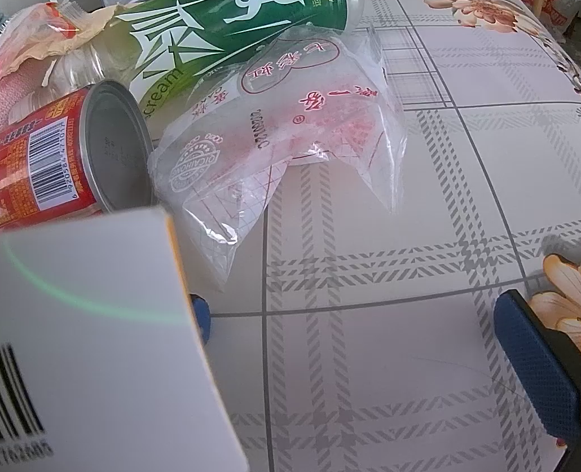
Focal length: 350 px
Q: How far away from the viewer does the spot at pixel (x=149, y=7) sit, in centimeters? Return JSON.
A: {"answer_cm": 15.2}
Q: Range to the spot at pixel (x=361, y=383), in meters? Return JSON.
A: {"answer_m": 0.105}
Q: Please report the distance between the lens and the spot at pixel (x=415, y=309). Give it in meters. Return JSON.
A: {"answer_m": 0.114}
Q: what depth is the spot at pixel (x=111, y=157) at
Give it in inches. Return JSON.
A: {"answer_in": 4.8}
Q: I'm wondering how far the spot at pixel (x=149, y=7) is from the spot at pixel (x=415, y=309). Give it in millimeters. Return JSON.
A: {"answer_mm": 200}
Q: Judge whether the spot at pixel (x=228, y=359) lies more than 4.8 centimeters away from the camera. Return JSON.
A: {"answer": true}
